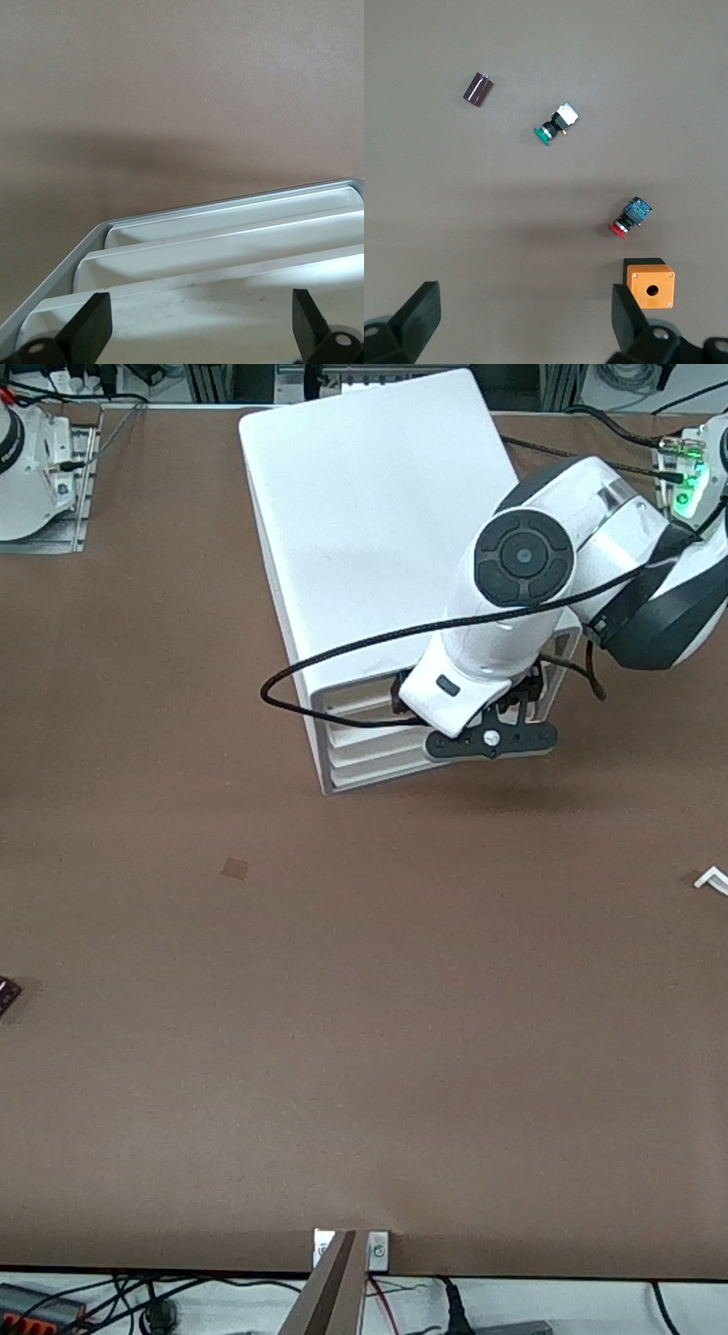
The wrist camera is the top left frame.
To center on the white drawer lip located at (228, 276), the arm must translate right.
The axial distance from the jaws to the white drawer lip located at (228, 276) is 1.9 cm.
